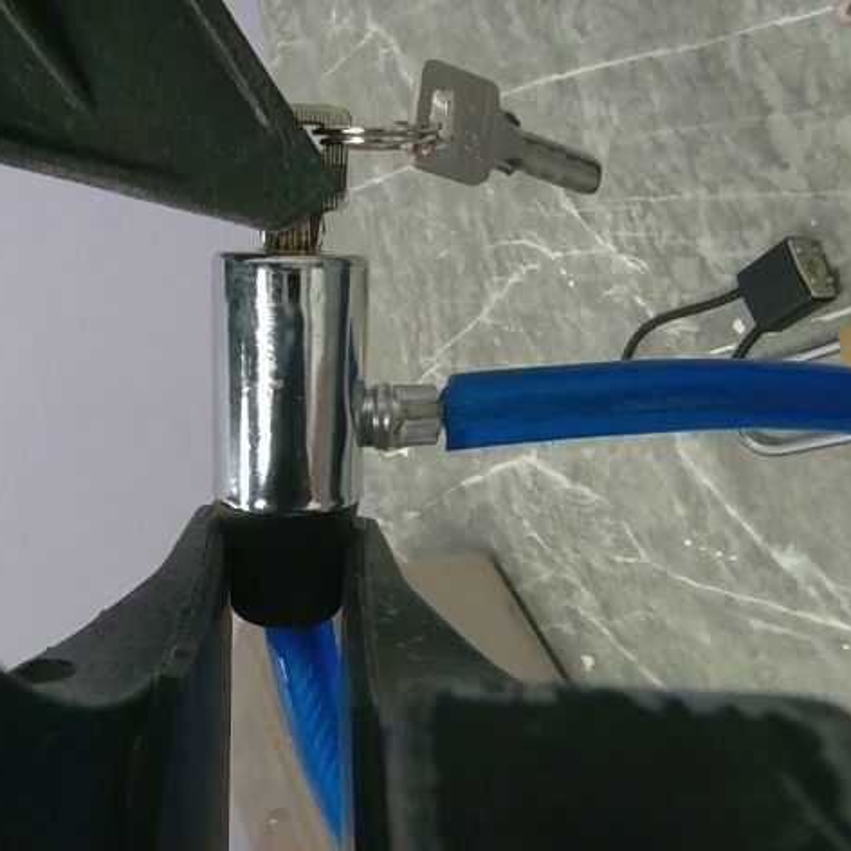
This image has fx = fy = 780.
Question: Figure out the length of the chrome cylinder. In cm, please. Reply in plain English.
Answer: From one end to the other, the chrome cylinder is roughly 3.8 centimeters.

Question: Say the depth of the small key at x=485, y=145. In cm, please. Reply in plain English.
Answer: The small key at x=485, y=145 is at a depth of 12.9 centimeters.

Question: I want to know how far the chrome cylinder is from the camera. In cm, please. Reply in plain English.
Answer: The depth of the chrome cylinder is 11.0 centimeters.

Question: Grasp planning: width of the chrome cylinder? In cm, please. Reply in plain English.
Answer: The physical width of the chrome cylinder comes out to 2.2 centimeters.

